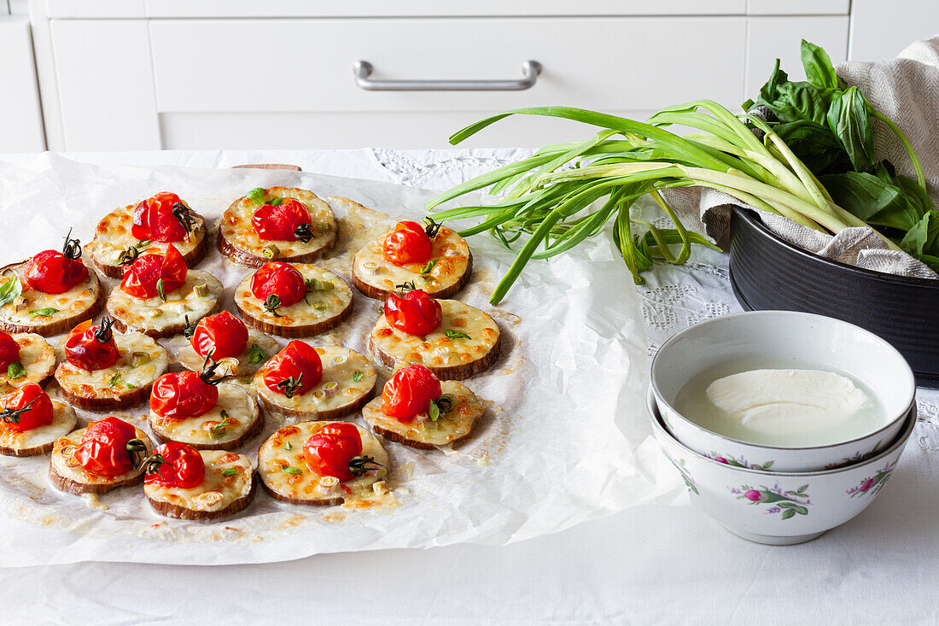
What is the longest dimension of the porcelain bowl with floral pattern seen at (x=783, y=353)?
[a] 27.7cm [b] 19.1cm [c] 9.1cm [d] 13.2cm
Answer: [d] 13.2cm
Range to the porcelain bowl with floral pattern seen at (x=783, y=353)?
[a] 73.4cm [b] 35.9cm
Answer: [a] 73.4cm
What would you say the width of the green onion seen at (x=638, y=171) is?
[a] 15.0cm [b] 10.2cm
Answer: [b] 10.2cm
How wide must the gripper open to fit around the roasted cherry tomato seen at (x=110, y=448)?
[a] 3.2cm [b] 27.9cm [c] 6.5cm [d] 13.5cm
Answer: [a] 3.2cm
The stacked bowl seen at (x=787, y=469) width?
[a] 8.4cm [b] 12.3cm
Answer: [b] 12.3cm
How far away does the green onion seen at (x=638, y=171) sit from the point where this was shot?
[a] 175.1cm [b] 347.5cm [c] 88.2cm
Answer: [c] 88.2cm
